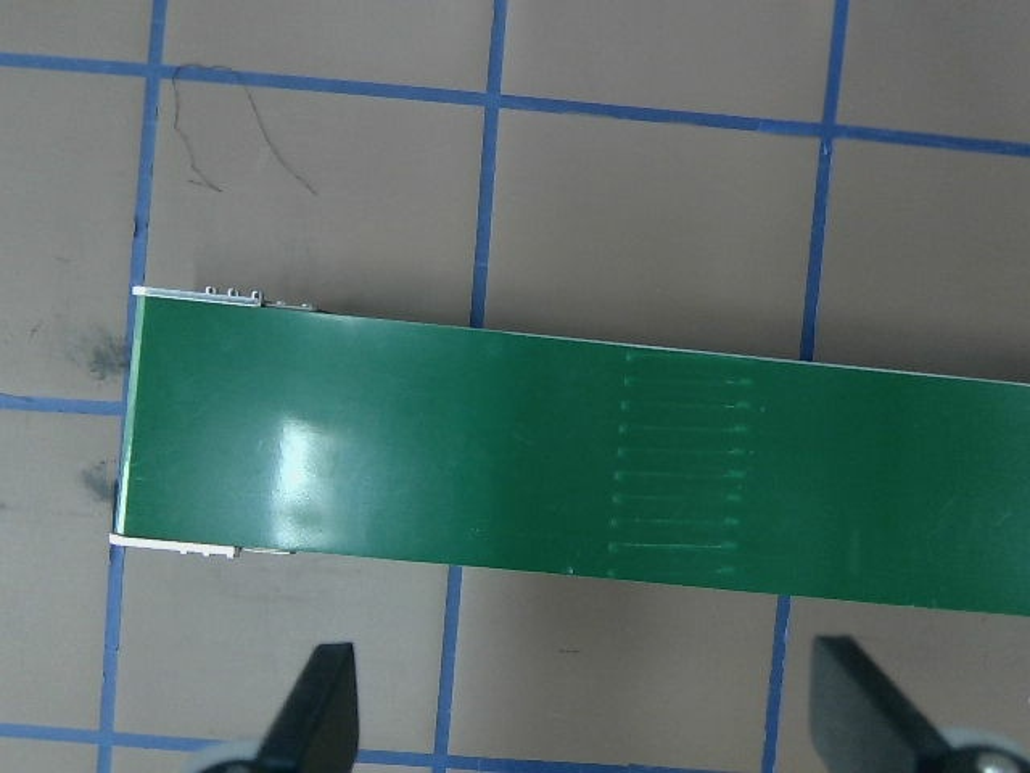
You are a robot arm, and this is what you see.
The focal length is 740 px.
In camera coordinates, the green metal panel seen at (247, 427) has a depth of 460 millimetres.
